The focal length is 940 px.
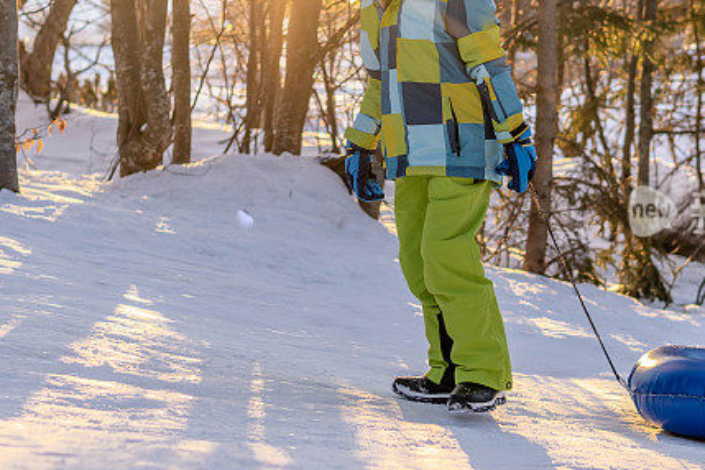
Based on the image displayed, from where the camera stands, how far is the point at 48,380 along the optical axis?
8.20 feet

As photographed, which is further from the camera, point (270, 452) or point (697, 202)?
point (697, 202)

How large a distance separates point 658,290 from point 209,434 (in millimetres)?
8281

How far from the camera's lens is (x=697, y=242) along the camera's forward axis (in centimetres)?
1278

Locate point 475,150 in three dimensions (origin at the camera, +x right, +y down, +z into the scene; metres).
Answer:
(0.40, -0.28, 3.05)

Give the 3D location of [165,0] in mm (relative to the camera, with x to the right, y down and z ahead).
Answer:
(-1694, -2116, 8371)

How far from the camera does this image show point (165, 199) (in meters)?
7.66

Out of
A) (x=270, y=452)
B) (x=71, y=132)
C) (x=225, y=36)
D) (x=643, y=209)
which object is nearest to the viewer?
(x=270, y=452)

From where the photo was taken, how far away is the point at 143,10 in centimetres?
1206

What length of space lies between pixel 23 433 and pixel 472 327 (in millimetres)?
1612

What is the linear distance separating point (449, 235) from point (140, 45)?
617cm

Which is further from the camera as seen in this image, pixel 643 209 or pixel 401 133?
pixel 643 209

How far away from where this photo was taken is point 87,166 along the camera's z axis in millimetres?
13922

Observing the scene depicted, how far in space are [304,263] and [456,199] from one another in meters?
3.49

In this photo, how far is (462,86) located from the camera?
3.08m

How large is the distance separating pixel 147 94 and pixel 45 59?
27.4 ft

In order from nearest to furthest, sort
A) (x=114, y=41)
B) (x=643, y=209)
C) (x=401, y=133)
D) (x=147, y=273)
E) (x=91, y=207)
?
(x=401, y=133) → (x=147, y=273) → (x=91, y=207) → (x=114, y=41) → (x=643, y=209)

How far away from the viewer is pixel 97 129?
51.5 ft

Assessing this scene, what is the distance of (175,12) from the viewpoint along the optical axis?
8.60m

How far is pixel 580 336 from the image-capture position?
5.55 m

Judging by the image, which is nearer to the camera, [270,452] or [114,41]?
[270,452]

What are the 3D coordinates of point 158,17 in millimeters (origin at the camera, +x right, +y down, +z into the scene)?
(-1788, -2006, 8537)

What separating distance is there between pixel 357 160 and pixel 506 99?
667 millimetres
